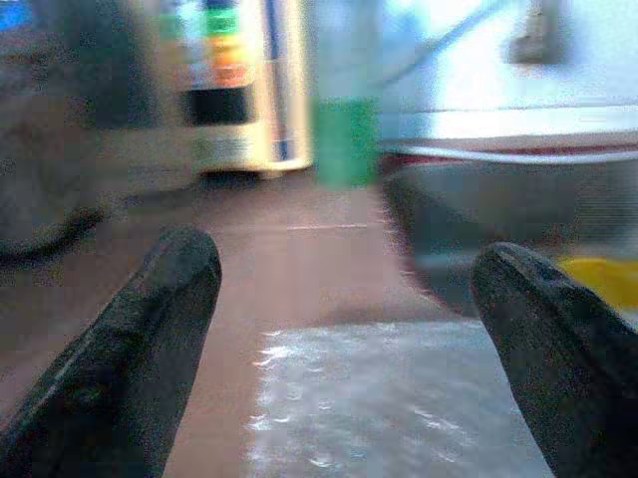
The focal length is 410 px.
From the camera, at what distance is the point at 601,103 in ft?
1.829

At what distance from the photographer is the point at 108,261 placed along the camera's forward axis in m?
0.298

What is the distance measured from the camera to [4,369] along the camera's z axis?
0.674 feet

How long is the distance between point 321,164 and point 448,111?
0.253 m

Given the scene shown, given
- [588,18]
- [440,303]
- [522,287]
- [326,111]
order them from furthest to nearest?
[588,18] > [326,111] > [440,303] > [522,287]

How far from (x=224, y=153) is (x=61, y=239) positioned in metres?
0.159

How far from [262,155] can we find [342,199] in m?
0.089

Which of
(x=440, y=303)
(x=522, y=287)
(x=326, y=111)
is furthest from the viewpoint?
(x=326, y=111)

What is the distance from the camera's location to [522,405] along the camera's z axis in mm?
81

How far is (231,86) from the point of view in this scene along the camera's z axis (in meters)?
0.361

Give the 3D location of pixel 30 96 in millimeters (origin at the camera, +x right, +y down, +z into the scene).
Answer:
(-196, -96, 268)

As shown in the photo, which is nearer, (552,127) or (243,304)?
(243,304)

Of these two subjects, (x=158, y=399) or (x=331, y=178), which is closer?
(x=158, y=399)

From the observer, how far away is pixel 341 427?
0.478 ft

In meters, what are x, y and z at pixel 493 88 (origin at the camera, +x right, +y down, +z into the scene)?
(0.230, -0.204, 0.544)

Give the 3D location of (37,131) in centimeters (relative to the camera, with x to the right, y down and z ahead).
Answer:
(-19.6, -7.3, 27.4)

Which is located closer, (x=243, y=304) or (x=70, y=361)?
(x=70, y=361)

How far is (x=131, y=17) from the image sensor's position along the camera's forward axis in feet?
0.944

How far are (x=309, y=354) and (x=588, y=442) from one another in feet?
0.416

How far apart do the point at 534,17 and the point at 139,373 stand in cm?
56.1

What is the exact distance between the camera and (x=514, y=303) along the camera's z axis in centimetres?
8.4

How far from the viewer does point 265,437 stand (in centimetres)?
14.4

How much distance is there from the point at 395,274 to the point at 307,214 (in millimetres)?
118
